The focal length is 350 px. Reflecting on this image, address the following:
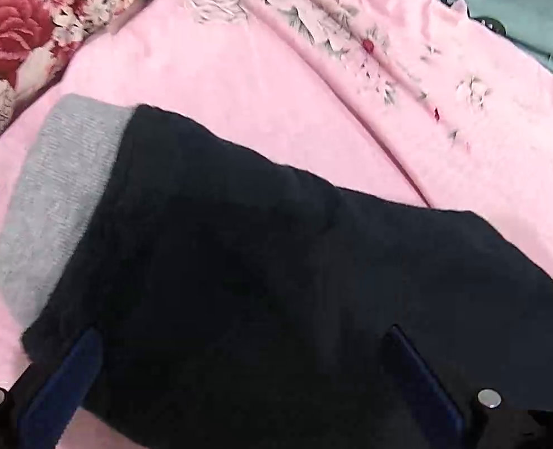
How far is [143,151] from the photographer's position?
0.435 ft

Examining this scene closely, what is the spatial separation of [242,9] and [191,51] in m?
0.08

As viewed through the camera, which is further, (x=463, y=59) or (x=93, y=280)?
(x=463, y=59)

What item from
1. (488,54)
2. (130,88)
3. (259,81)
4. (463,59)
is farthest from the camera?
(488,54)

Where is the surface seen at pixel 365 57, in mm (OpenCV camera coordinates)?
(87, -157, 293)

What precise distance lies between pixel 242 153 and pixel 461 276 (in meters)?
0.14

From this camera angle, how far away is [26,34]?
0.14 m

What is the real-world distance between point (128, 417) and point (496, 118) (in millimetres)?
430

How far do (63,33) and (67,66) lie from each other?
3.1 cm

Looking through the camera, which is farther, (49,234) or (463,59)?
(463,59)

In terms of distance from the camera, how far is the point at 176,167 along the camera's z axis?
137 millimetres

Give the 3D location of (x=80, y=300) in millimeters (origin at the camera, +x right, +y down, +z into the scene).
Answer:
(-75, 30, 115)

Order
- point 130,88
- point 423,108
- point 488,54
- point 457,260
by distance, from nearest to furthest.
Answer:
point 457,260, point 130,88, point 423,108, point 488,54

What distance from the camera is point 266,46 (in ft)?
0.85

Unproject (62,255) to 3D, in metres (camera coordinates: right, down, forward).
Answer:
(-0.085, 0.012, 0.118)

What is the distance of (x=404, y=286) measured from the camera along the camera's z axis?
167mm

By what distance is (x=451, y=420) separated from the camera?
67 mm

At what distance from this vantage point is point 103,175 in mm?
127

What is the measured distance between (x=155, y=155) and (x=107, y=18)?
164mm

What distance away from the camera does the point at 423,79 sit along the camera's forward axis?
306 mm

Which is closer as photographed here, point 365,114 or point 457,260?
point 457,260

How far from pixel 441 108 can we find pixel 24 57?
0.34 metres

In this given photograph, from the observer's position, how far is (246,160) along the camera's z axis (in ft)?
0.50
